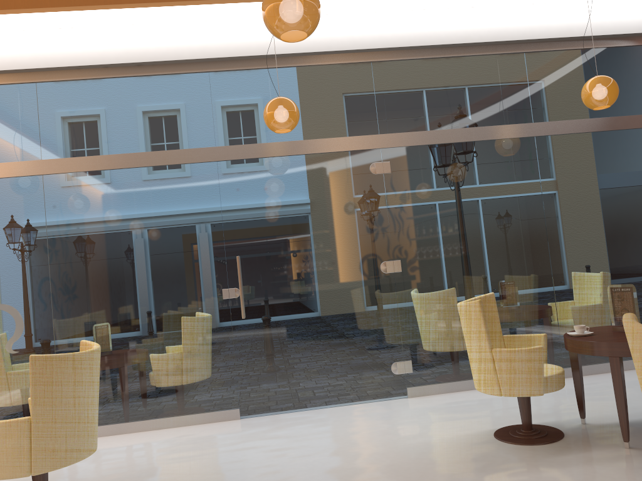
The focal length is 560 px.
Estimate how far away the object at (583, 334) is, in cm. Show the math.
Edge pixels: (566, 333), (593, 333)
Physical size: about 19.3 cm
Apparent size = 593 - 566 = 27 px
Depth = focal length * physical size / apparent size = 560 * 19.3 / 27 = 400.3 cm
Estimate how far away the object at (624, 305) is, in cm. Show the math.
Edge pixels: (616, 284), (621, 325)
Physical size: about 29.3 cm
Apparent size = sqrt((621 - 616)^2 + (325 - 284)^2) = 41 px
Depth = focal length * physical size / apparent size = 560 * 29.3 / 41 = 400.2 cm
